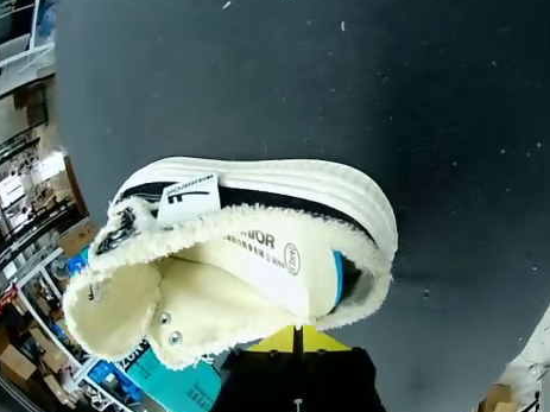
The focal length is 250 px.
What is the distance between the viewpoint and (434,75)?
0.277 ft

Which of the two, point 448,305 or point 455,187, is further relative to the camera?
point 448,305

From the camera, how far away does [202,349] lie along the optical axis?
12.9 centimetres

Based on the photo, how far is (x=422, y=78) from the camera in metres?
0.088

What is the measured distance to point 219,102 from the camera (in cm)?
15.0

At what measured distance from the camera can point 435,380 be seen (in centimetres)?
15.5

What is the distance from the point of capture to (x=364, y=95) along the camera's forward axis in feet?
0.349

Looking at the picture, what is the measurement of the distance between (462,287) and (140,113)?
0.287m

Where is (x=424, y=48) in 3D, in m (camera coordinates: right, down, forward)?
(0.065, -0.074, 0.081)

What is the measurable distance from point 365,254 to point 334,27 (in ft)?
0.356

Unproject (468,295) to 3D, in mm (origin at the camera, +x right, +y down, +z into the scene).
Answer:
(121, 53, 114)

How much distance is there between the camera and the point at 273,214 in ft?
0.344

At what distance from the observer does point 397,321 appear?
0.151 meters

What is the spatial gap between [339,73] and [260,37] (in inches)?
1.98

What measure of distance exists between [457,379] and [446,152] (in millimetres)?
209

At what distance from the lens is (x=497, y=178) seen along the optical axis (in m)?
0.085

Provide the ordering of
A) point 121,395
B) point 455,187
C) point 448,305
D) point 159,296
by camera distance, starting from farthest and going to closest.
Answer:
point 121,395 → point 159,296 → point 448,305 → point 455,187

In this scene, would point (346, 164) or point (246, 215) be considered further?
point (346, 164)

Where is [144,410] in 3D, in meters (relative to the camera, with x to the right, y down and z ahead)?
(-1.885, 2.684, 2.183)

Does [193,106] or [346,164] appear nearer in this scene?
[346,164]

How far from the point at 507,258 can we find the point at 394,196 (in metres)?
0.080

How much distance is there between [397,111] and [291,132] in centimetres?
5.8

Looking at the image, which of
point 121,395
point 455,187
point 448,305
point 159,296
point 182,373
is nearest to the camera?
point 455,187
